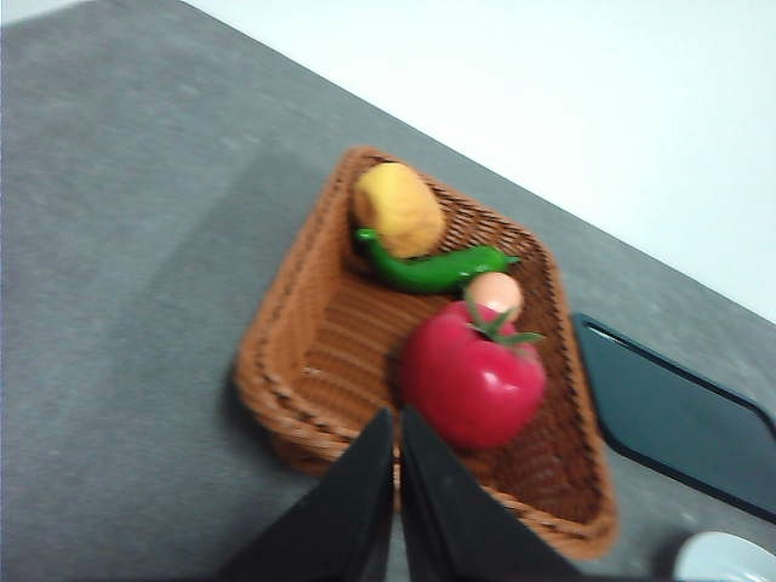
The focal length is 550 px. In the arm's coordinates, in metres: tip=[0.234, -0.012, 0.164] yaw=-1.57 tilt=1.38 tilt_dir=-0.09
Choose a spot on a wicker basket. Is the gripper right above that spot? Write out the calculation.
Wicker basket: pixel (321, 342)
Going straight down, the gripper lands: below the picture
Offset right in the picture ~ 0.009 m
Offset up in the picture ~ 0.177 m
Picture right, in the arm's axes = (cos(yaw), sin(yaw)) = (cos(-1.57), sin(-1.57)) = (0.001, -1.000)
Picture up, in the arm's axes = (-sin(yaw), cos(yaw)) = (1.000, 0.001)
Move = offset right * picture right + offset up * picture up = 0.009 * (0.001, -1.000) + 0.177 * (1.000, 0.001) = (0.177, -0.009) m
Goal = tip + move = (0.234, -0.012) + (0.177, -0.009) = (0.411, -0.021) m
Length of the move = sqrt(0.177**2 + (-0.009)**2) = 0.177 m
Lined up (within 0.02 m)? 0.177 >= 0.02, so no
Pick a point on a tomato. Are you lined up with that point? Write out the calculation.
Tomato: pixel (475, 387)
Going straight down, the gripper lands: below the picture
Offset right in the picture ~ 0.078 m
Offset up in the picture ~ 0.119 m
Picture right, in the arm's axes = (cos(yaw), sin(yaw)) = (cos(-1.57), sin(-1.57)) = (0.001, -1.000)
Picture up, in the arm's axes = (-sin(yaw), cos(yaw)) = (1.000, 0.001)
Move = offset right * picture right + offset up * picture up = 0.078 * (0.001, -1.000) + 0.119 * (1.000, 0.001) = (0.119, -0.078) m
Goal = tip + move = (0.234, -0.012) + (0.119, -0.078) = (0.353, -0.090) m
Length of the move = sqrt(0.119**2 + (-0.078)**2) = 0.142 m
Lined up (within 0.02 m)? 0.142 >= 0.02, so no
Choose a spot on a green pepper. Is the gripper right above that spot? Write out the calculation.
Green pepper: pixel (443, 273)
Going straight down, the gripper lands: below the picture
Offset right in the picture ~ 0.083 m
Offset up in the picture ~ 0.267 m
Picture right, in the arm's axes = (cos(yaw), sin(yaw)) = (cos(-1.57), sin(-1.57)) = (0.001, -1.000)
Picture up, in the arm's axes = (-sin(yaw), cos(yaw)) = (1.000, 0.001)
Move = offset right * picture right + offset up * picture up = 0.083 * (0.001, -1.000) + 0.267 * (1.000, 0.001) = (0.267, -0.083) m
Goal = tip + move = (0.234, -0.012) + (0.267, -0.083) = (0.501, -0.095) m
Length of the move = sqrt(0.267**2 + (-0.083)**2) = 0.280 m
Lined up (within 0.02 m)? 0.280 >= 0.02, so no
